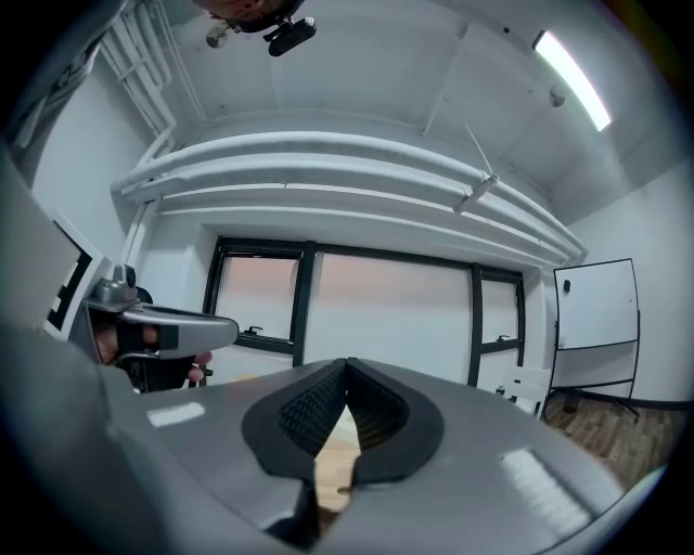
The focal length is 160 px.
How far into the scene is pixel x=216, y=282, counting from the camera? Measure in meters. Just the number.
1.186
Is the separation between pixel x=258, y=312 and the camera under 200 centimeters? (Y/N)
Y
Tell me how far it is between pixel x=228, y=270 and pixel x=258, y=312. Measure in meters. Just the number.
0.488
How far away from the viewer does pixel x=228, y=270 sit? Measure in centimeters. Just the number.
126.5
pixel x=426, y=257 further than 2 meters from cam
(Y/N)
N
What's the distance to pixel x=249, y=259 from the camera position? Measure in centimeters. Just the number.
129.5
